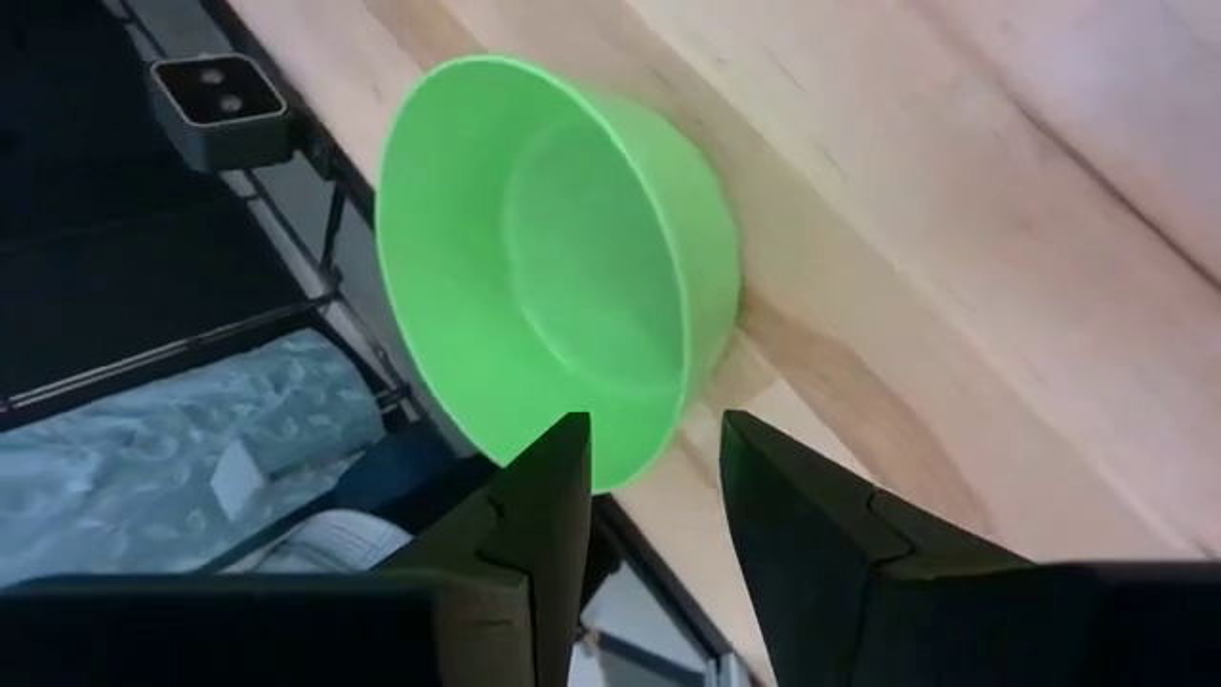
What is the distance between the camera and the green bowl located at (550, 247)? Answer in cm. 21.4 centimetres
